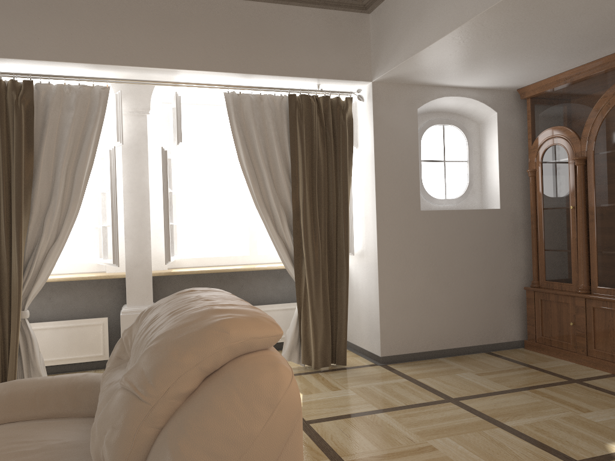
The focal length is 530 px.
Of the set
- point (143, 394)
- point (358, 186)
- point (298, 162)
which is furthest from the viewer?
point (358, 186)

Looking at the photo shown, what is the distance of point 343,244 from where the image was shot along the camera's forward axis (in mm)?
4313

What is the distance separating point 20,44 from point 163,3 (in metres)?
0.99

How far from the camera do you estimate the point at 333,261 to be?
4.35 metres

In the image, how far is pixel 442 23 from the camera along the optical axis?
335 cm

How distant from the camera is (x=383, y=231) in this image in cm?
435

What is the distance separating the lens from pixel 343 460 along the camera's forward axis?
8.41 feet

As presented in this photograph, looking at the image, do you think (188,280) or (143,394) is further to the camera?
(188,280)

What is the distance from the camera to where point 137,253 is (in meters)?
4.25

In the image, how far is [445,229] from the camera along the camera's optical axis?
4.54 m

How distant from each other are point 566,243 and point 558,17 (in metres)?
1.93

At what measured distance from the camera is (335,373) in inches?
162

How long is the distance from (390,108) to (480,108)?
37.1 inches

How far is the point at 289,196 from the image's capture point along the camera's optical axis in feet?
14.0

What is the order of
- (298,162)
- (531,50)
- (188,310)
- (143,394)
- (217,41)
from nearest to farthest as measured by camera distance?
(143,394) < (188,310) < (531,50) < (217,41) < (298,162)

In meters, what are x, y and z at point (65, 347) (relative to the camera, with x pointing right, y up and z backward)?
(-1.96, -0.94, -4.31)

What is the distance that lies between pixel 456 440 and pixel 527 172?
9.50 ft

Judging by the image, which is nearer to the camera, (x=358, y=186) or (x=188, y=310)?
(x=188, y=310)

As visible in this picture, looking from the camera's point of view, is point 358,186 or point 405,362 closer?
point 405,362

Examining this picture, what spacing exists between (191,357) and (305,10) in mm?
3497

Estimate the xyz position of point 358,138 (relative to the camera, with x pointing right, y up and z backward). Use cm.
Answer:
(44, 79, -462)

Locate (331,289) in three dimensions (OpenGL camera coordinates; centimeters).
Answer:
(20, -48, -437)

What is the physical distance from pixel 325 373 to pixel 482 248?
1.77m
